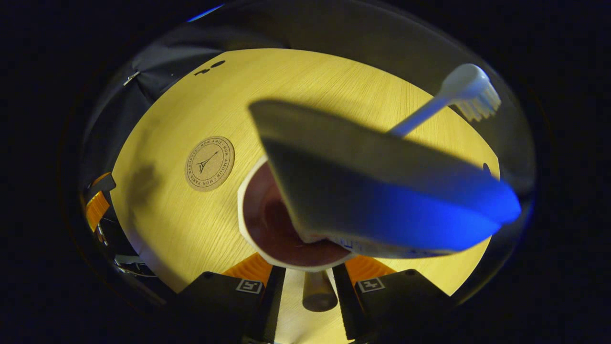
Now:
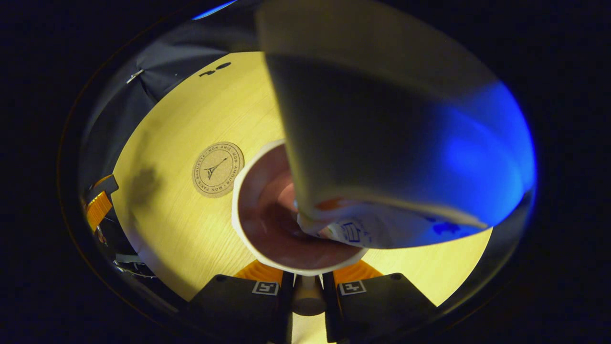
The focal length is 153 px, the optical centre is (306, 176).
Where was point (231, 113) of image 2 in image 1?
[223, 109]
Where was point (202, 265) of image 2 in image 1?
[195, 260]
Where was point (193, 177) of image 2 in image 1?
[185, 172]
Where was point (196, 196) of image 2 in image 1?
[188, 191]
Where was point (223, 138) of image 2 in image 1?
[215, 132]
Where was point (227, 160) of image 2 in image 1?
[218, 154]
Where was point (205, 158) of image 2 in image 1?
[197, 152]
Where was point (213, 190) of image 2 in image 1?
[204, 184]
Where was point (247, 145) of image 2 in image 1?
[238, 138]
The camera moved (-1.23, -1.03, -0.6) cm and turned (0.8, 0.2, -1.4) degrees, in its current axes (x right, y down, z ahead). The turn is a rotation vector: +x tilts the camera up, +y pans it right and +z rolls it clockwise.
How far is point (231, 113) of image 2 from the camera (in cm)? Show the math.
In image 1: (223, 109)
Lens distortion: too large to triangulate
Depth ≈ 22.6 cm
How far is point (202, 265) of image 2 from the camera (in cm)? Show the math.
In image 1: (195, 260)
Lens distortion: too large to triangulate
Depth ≈ 14.2 cm
